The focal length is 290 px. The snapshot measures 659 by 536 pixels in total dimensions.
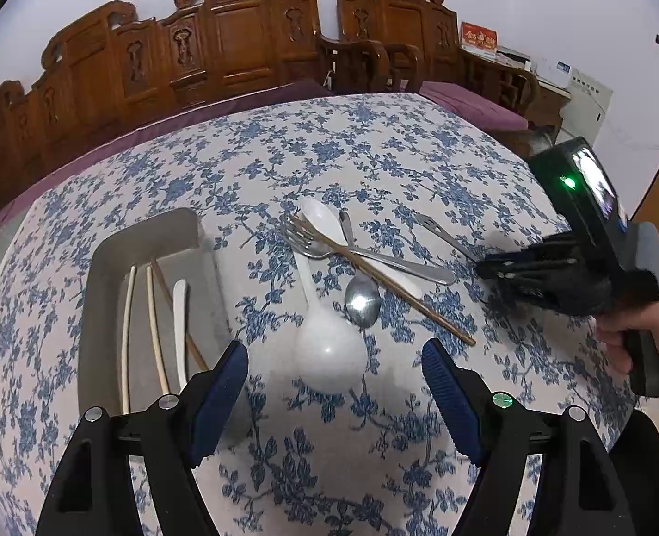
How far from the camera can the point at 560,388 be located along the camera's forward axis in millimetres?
174

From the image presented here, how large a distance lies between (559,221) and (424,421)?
36.2 cm

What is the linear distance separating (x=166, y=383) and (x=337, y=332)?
0.145m

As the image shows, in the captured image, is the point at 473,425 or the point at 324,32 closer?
the point at 473,425

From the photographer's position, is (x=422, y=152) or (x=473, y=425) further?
(x=422, y=152)

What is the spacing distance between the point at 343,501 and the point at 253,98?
1.175 m

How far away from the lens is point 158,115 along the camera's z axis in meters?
0.916

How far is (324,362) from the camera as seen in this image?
19.7cm

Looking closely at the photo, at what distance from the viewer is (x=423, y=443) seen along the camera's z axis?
163mm

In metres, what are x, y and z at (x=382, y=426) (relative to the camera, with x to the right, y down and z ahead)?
(0.037, 0.110, 0.174)

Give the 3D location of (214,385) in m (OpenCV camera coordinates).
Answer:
(-0.038, 0.039, 0.083)

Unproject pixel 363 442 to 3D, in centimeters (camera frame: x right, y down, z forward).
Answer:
(2.2, 11.9, 16.7)

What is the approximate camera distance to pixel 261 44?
90.9 centimetres

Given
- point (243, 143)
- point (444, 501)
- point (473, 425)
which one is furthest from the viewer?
point (243, 143)

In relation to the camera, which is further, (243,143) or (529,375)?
(243,143)

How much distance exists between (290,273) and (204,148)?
335mm

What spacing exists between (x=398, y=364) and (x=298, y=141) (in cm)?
37.6

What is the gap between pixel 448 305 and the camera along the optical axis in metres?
0.236

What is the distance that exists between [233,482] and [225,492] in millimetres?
11

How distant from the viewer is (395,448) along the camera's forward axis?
16.2 centimetres

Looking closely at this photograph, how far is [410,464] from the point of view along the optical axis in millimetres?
154

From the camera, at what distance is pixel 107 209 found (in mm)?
343

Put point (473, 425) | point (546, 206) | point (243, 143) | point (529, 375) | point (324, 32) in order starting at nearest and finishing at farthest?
1. point (473, 425)
2. point (529, 375)
3. point (546, 206)
4. point (243, 143)
5. point (324, 32)
